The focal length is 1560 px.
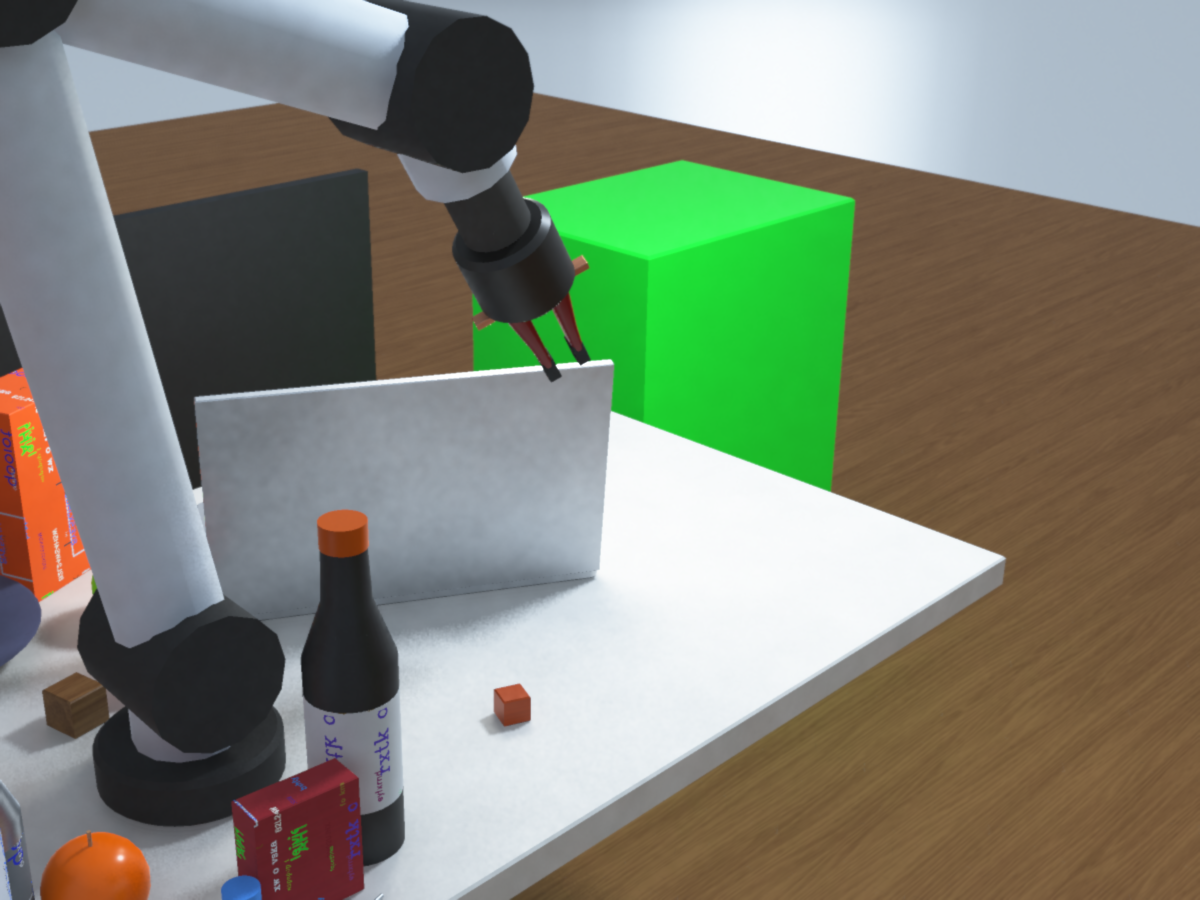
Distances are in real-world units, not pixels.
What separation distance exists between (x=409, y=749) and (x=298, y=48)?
1.625 ft

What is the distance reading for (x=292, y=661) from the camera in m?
1.22

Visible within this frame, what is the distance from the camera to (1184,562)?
2.79m

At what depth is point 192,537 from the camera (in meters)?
0.99

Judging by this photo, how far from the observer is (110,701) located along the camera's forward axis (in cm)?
116.7

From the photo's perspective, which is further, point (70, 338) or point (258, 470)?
point (258, 470)

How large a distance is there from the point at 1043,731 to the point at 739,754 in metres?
0.46

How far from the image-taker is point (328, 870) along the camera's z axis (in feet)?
3.11

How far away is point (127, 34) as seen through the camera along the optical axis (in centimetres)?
85.3

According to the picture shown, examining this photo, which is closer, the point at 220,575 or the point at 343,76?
the point at 343,76

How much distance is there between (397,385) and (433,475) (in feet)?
0.29

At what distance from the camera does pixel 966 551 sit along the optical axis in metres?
1.42

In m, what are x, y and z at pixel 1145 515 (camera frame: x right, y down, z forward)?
(1.039, 0.125, 2.972)

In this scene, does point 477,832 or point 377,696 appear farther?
point 477,832

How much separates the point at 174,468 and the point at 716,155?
4.97 m

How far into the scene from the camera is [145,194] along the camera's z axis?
508.6 centimetres

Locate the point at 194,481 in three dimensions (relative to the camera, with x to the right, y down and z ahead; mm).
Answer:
(-485, 38, 1866)
